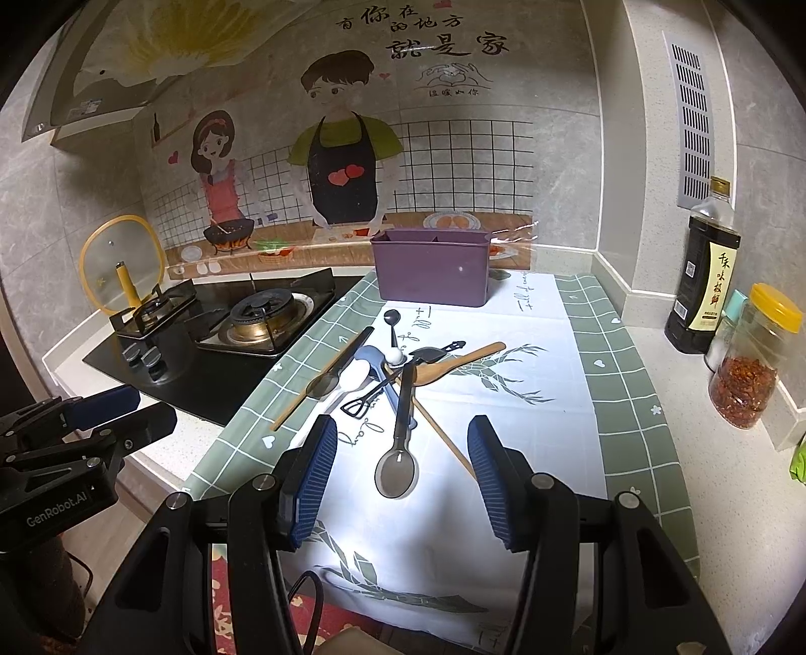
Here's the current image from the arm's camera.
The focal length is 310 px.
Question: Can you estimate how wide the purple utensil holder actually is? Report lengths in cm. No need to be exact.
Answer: approximately 18 cm

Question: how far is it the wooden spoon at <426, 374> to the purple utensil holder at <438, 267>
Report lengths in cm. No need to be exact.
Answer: approximately 19 cm

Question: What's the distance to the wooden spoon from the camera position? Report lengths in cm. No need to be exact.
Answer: approximately 36 cm

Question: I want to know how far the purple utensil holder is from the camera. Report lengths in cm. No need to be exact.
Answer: approximately 47 cm

